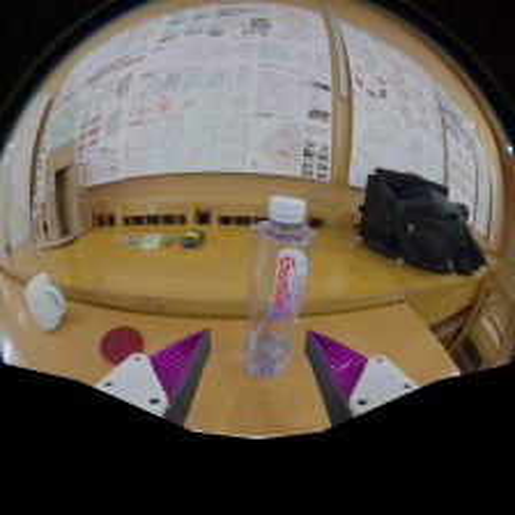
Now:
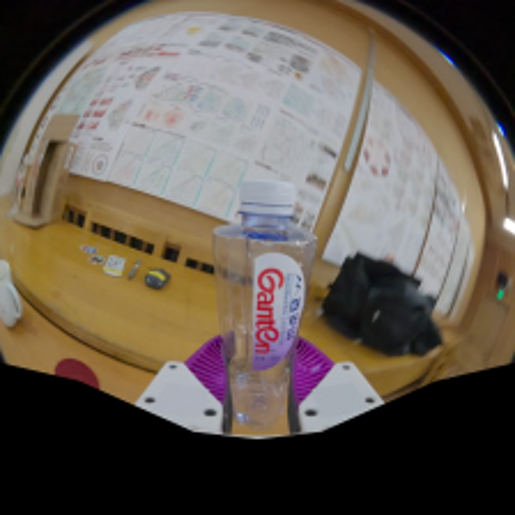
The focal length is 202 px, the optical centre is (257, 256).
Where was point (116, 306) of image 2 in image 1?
[157, 269]
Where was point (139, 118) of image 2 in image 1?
[133, 117]
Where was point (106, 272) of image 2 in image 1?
[144, 248]
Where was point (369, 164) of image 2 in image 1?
[364, 89]
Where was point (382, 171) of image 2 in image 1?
[380, 93]
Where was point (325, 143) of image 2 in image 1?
[314, 80]
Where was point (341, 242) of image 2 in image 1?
[362, 166]
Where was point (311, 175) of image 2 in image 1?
[312, 111]
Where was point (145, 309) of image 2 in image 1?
[185, 263]
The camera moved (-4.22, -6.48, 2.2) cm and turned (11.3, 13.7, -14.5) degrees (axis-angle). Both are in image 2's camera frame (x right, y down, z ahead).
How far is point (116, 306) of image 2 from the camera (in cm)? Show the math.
In image 1: (157, 269)
Lens distortion: too large to triangulate
Depth ≈ 30.7 cm
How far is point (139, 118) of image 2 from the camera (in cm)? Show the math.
In image 1: (133, 117)
Lens distortion: too large to triangulate
Depth ≈ 50.7 cm
